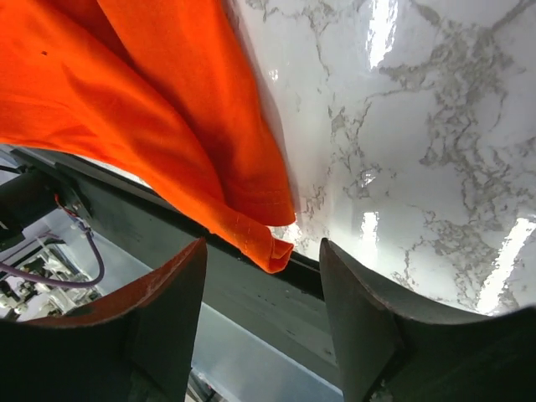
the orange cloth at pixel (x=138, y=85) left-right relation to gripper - Left.
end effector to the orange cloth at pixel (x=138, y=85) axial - 2.4 in.
